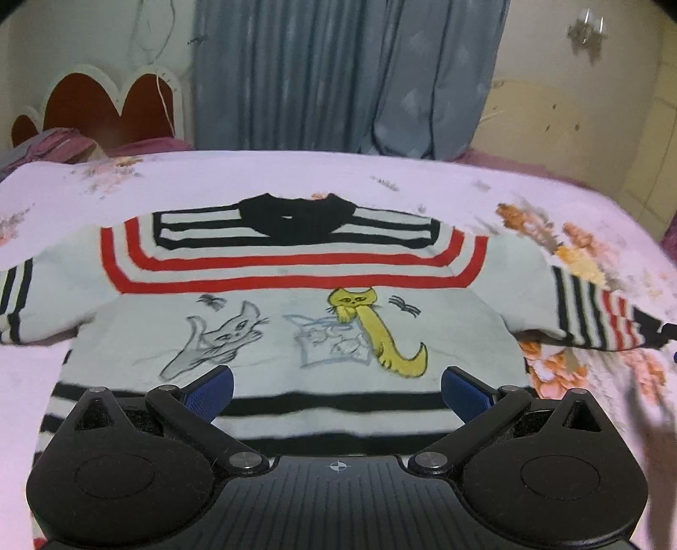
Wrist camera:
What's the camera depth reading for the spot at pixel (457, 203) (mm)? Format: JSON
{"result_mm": 512}

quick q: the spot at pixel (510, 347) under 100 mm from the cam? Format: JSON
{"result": false}

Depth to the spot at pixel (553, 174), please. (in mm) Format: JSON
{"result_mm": 1724}

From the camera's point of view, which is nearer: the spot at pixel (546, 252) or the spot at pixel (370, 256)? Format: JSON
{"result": "spot at pixel (370, 256)"}

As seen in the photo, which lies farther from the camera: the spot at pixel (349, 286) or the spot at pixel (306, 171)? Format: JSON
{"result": "spot at pixel (306, 171)"}

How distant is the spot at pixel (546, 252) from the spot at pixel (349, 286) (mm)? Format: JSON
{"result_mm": 354}

